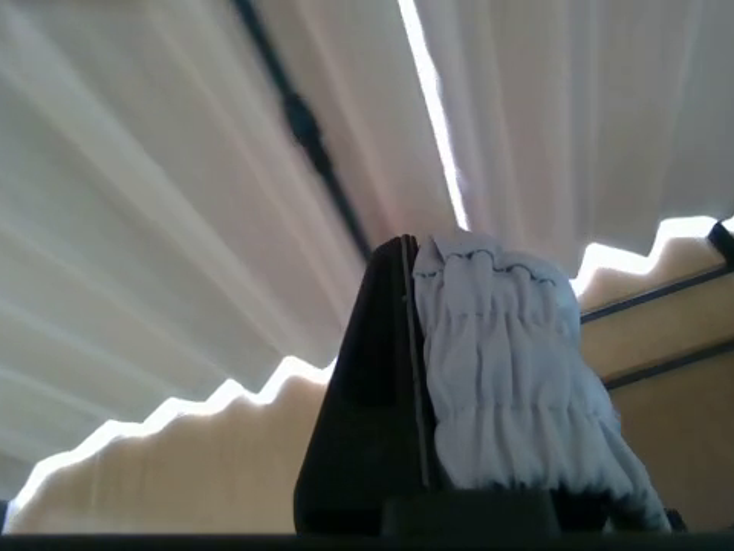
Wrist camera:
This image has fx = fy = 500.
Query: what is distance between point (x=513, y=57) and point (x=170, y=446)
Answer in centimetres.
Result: approximately 120.8 cm
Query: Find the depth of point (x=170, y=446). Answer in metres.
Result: approximately 1.318 m
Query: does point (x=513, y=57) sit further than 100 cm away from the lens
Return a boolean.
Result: false
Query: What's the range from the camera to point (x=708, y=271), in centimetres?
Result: approximately 109.4 cm
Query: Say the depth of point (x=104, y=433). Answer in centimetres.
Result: approximately 137.8 cm
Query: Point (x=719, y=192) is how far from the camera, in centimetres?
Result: approximately 105.1 cm
